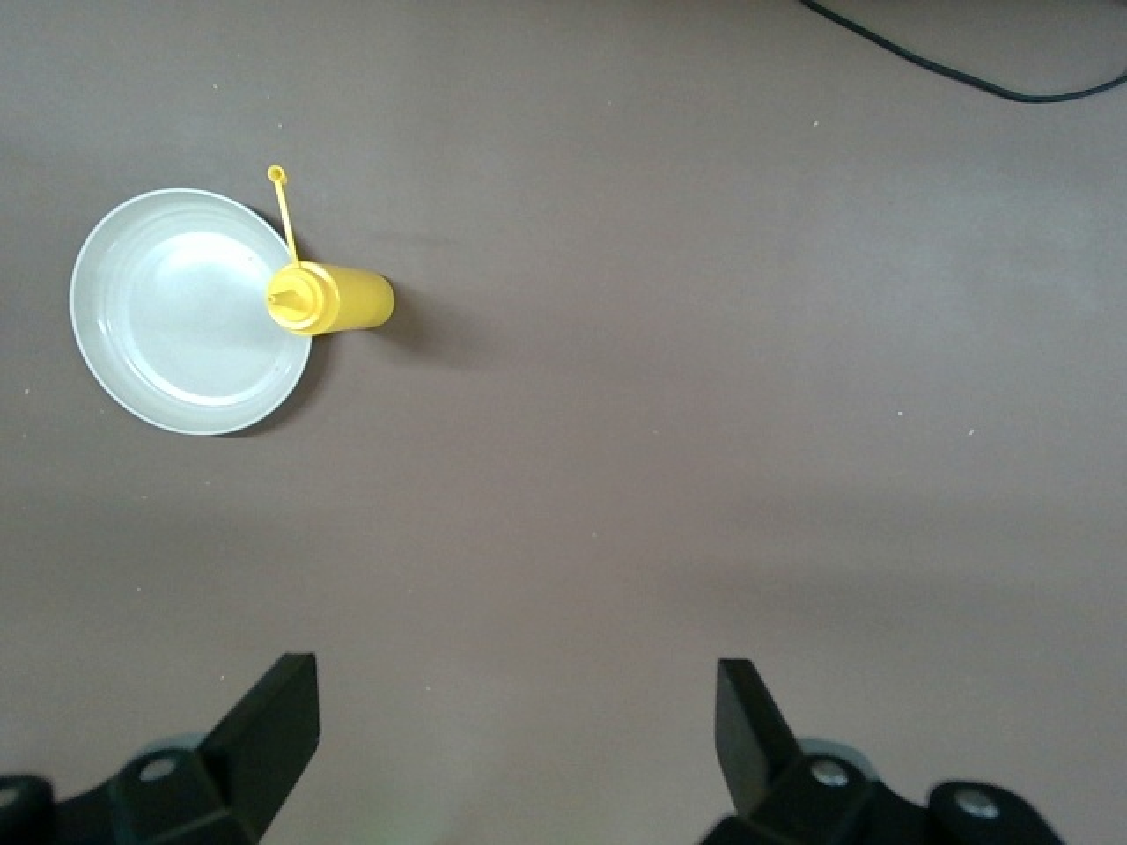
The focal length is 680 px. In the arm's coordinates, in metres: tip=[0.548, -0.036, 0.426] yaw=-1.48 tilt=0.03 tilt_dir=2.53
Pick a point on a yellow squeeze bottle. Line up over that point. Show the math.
Yellow squeeze bottle: at (314, 298)
Spot straight below the gripper: (559, 426)
Error right in the image ~ -0.147 m
Error up in the image ~ 0.103 m
Image right, in the arm's axes = (cos(yaw), sin(yaw)) = (cos(-1.48), sin(-1.48)) = (0.091, -0.996)
Image up, in the arm's axes = (-sin(yaw), cos(yaw)) = (0.996, 0.091)
Move = error right * image right + error up * image up = -0.147 * (0.091, -0.996) + 0.103 * (0.996, 0.091) = (0.089, 0.156) m
Goal = tip + move = (0.548, -0.036) + (0.089, 0.156) = (0.637, 0.120) m
Distance to move = sqrt(0.089**2 + 0.156**2) = 0.180 m
Lined up already (within 0.02 m)? 0.180 >= 0.02, so no
